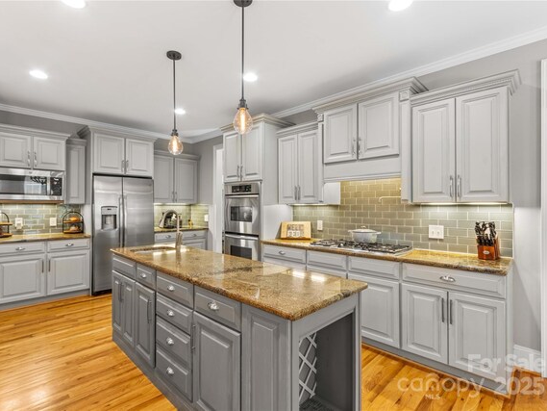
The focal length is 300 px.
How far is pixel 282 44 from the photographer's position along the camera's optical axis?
8.46ft

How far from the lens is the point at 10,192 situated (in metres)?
3.76

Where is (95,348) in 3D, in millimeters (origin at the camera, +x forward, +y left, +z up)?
(2747, 1655, -1330)

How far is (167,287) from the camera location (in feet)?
6.64

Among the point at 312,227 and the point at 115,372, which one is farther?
the point at 312,227

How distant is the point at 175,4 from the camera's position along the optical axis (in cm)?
205

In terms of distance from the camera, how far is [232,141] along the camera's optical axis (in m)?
4.32

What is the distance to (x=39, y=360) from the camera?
2525 millimetres

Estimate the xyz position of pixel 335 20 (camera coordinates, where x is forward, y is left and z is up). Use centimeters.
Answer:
(226, -45, 136)

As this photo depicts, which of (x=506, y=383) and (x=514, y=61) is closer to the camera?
(x=506, y=383)

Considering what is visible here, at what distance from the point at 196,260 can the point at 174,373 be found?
790 millimetres

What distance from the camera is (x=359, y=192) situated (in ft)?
11.6

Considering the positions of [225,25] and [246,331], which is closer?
[246,331]

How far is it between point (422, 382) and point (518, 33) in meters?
2.80

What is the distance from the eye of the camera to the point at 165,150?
18.3ft

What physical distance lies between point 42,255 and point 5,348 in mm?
1429

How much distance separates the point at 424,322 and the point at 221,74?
9.73 feet

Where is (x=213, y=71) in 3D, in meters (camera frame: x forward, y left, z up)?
(3.07, 0.61, 1.36)

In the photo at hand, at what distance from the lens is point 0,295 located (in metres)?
3.55

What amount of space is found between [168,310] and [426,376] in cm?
203

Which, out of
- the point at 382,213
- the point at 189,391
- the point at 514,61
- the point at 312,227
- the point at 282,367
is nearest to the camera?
the point at 282,367

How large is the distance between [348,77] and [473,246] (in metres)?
2.01

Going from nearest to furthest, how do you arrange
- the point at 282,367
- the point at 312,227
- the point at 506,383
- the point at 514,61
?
the point at 282,367, the point at 506,383, the point at 514,61, the point at 312,227
